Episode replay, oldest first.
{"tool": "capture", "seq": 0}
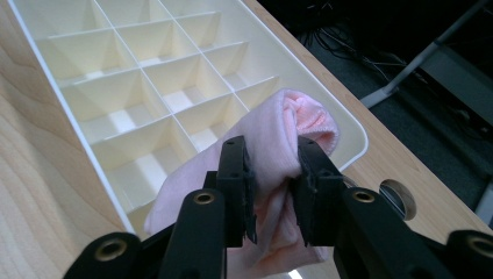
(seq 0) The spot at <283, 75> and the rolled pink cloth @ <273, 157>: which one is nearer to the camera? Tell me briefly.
The rolled pink cloth @ <273, 157> is closer to the camera.
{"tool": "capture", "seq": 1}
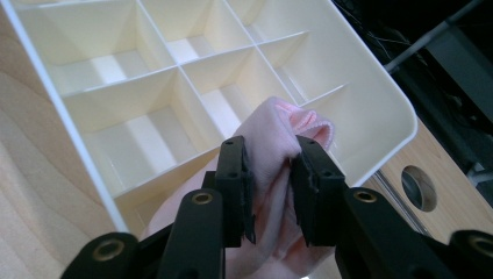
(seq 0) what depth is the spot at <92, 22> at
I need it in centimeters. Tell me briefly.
27.6 cm.
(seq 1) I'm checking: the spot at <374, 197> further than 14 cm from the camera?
no
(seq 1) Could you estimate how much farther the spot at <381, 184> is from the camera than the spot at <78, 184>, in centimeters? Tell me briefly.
About 8.7 cm further away.
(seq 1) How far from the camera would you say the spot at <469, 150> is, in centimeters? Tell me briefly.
Its depth is about 149.1 cm.
